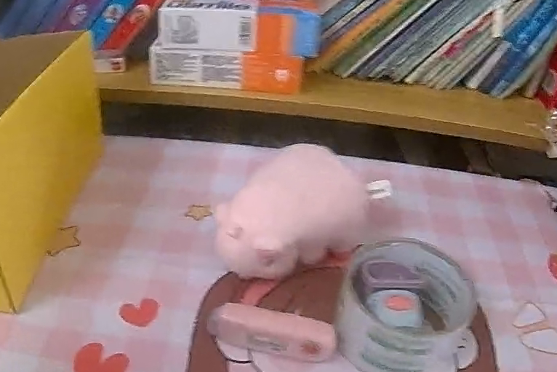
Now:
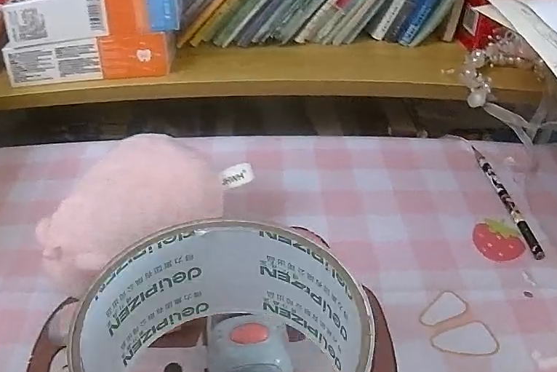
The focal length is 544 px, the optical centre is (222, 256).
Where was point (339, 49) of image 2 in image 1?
[439, 93]
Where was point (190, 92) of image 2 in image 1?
[318, 113]
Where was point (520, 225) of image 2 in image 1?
out of view
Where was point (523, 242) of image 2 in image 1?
out of view
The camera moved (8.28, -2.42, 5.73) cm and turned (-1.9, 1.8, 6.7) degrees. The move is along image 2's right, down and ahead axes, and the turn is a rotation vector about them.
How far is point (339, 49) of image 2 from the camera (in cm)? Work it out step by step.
Match in image 1: (439, 93)
Lens distortion: too large to triangulate
Estimated depth ≈ 45.6 cm
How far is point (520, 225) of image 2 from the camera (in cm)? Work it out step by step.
Match in image 1: out of view, so can't triangulate
Estimated depth ≈ 33.3 cm
